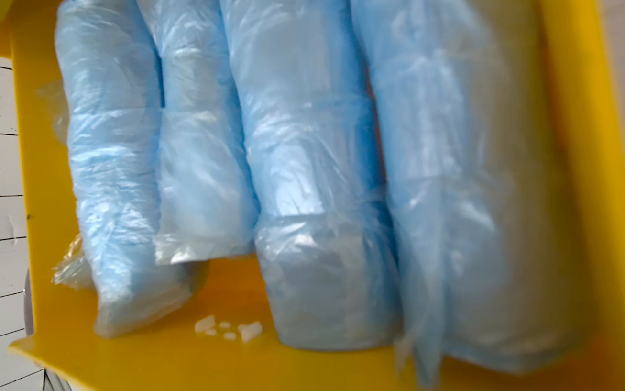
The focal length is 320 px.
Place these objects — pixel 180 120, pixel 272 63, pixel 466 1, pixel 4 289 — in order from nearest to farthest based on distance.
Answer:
1. pixel 466 1
2. pixel 272 63
3. pixel 180 120
4. pixel 4 289

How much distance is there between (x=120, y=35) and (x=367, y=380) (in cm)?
12.6

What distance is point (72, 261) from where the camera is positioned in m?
0.15

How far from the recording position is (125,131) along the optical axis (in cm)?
11.2

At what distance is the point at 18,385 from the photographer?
0.56 m

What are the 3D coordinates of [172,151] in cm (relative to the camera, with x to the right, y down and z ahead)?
(-4.4, -1.3, 10.3)

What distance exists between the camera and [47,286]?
0.15 metres

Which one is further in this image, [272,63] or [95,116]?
[95,116]

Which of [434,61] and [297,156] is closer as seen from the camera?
[434,61]

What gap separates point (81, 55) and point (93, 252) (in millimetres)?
64

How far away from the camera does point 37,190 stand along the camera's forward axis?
14.7 centimetres

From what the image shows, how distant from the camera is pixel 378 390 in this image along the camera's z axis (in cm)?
7.4

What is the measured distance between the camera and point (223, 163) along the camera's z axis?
9.4cm

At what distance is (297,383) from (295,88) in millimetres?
68

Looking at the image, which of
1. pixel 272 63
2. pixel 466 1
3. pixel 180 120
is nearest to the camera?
pixel 466 1

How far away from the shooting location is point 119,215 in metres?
0.11

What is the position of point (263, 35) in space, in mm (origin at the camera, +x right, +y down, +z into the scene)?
(-12, -37, 78)

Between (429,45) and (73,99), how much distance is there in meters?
0.12

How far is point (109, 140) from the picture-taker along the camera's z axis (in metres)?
0.11

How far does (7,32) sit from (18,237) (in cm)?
48.8

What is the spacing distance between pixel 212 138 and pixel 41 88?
0.10 m

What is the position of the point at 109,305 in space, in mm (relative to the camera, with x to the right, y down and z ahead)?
(-70, 35, 116)

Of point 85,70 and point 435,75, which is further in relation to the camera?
point 85,70
